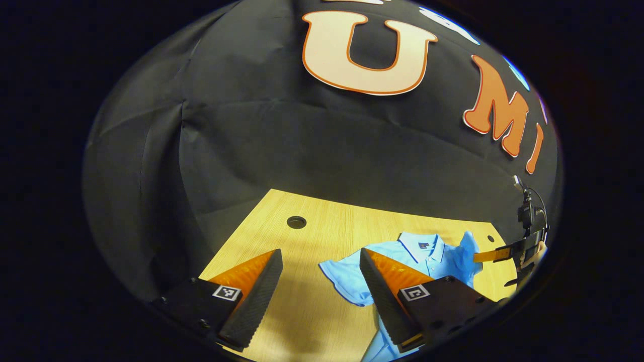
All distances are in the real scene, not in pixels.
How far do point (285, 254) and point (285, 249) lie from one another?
0.054 ft

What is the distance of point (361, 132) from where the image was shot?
1.286 feet

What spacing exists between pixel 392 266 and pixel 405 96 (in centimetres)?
40.0

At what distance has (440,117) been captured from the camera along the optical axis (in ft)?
0.986

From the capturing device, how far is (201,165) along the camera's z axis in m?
0.366

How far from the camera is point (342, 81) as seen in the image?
31.0 centimetres

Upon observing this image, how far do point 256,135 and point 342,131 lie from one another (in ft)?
0.804

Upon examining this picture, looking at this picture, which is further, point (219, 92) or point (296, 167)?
point (296, 167)

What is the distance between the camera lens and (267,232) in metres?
0.385

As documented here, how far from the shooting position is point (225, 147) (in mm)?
396

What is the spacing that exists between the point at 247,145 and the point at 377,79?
40.9 centimetres

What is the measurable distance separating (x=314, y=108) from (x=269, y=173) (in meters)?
0.277

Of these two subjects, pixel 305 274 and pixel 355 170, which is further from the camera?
pixel 355 170

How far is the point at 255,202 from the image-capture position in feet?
1.728

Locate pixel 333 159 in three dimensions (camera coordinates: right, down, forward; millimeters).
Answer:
(34, -84, 461)

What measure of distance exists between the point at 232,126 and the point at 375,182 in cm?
46.8

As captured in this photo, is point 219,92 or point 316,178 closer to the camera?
point 219,92

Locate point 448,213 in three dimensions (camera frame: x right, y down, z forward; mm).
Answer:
(526, 137, 509)

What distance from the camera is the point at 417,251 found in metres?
0.364

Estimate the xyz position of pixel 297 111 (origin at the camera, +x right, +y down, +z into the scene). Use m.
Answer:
(-0.066, -0.223, 0.390)

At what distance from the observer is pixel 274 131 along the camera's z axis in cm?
43.0

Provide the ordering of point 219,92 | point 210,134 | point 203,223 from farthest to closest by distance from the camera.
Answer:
point 203,223 > point 210,134 > point 219,92

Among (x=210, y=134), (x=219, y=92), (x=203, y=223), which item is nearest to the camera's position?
(x=219, y=92)
